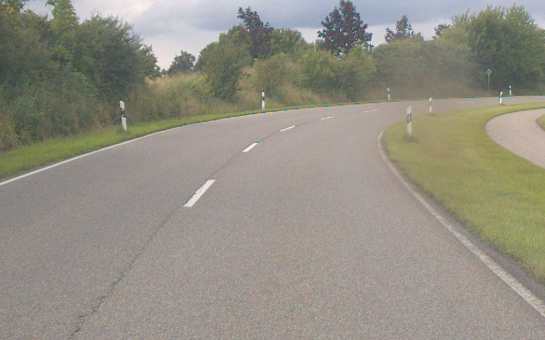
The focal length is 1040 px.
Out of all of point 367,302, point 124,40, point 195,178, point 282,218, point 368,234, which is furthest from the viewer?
point 124,40

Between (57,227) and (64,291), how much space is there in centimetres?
378

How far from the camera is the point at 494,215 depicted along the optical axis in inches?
507

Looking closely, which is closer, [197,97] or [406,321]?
[406,321]

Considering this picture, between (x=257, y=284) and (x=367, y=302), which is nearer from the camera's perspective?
(x=367, y=302)

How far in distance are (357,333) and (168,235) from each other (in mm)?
4896

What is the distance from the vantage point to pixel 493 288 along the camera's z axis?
8181 mm

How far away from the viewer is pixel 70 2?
3672 cm

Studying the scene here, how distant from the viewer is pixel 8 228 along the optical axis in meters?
11.8

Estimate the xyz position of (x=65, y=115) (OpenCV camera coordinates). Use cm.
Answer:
(-621, -157, 3133)

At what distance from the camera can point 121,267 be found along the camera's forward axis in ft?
30.2

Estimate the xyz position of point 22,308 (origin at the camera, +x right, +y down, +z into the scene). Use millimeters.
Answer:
(-1783, 941, 7572)

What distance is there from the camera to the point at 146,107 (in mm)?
41592

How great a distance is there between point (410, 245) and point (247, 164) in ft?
36.2

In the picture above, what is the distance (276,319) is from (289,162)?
1535cm

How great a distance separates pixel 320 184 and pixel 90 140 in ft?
41.3

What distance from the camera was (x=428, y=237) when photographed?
1131 cm

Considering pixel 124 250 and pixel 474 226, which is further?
pixel 474 226

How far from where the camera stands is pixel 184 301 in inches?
306

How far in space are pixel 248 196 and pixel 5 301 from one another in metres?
7.59

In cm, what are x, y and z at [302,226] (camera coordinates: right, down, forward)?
(36, 63, 1209)

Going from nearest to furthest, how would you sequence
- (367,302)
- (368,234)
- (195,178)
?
(367,302) < (368,234) < (195,178)

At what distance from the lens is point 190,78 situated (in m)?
64.0
